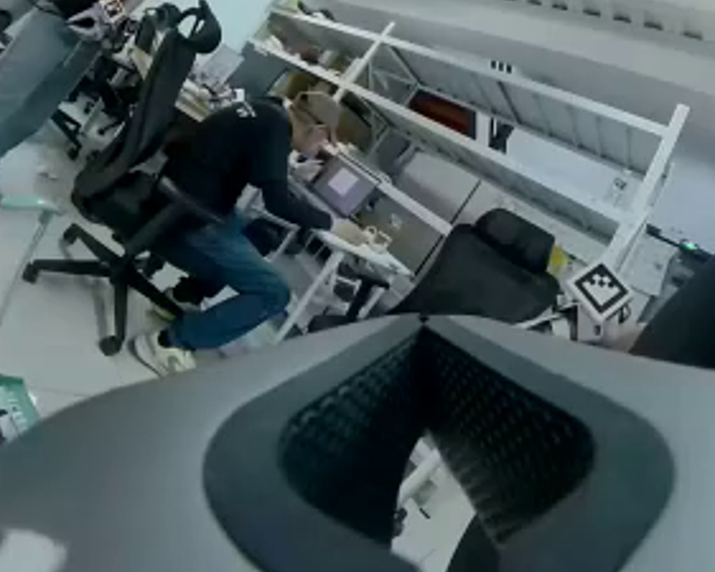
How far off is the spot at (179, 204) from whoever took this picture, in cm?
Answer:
114.9 cm from the camera.
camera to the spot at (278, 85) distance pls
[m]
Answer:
The spot at (278, 85) sits about 2.540 m away.
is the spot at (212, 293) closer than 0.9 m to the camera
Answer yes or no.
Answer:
no
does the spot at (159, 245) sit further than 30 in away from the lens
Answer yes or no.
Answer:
yes
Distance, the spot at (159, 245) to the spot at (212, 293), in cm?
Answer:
I get 50.1 cm.
